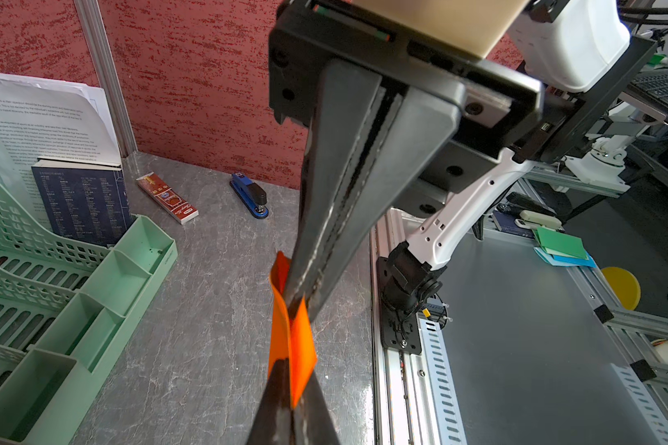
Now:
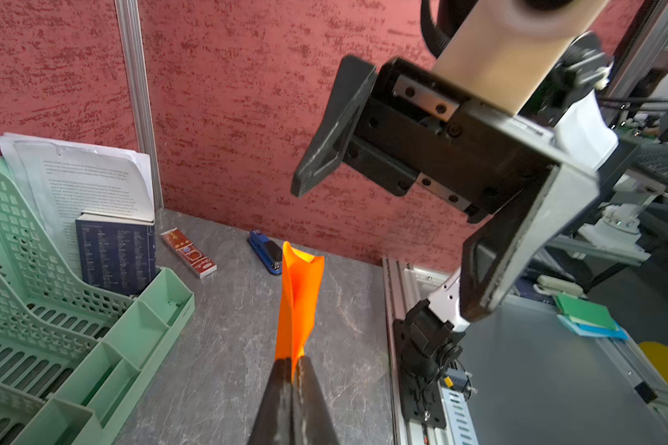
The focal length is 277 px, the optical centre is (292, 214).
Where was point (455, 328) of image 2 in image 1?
[433, 268]
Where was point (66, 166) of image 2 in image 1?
[7, 104]
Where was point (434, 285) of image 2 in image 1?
[417, 223]
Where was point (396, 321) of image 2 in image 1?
[380, 259]
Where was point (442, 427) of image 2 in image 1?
[417, 352]
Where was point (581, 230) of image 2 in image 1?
[568, 164]
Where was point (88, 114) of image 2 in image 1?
[28, 40]
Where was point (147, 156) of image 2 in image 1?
[101, 91]
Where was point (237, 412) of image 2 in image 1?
[225, 350]
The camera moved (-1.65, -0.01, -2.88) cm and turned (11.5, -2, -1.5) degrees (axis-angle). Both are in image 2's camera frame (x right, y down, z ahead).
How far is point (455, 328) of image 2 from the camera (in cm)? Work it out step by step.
Same point in image 1: (433, 268)
Lens distortion: small
With the camera's turn undone = (433, 268) rotated by (-11.5, 2, 1.5) degrees = (453, 335)
Shift in y = 335 - 328 = 7 px, too small to triangulate
Depth ≈ 43.9 cm
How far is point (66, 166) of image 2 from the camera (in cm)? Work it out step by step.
Same point in image 1: (7, 104)
Lens distortion: small, but non-square pixels can throw off triangulation
Depth ≈ 48.0 cm
